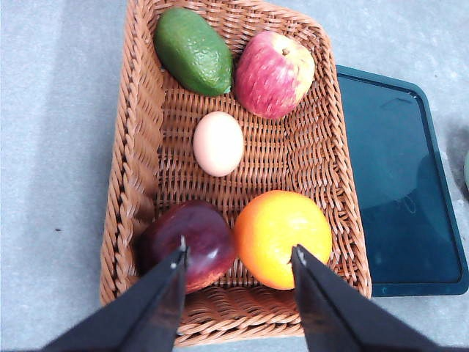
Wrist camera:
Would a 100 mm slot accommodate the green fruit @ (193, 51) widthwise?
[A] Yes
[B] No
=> A
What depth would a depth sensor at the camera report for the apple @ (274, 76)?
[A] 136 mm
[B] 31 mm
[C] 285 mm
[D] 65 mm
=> C
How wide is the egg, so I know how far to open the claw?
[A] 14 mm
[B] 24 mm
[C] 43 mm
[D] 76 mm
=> C
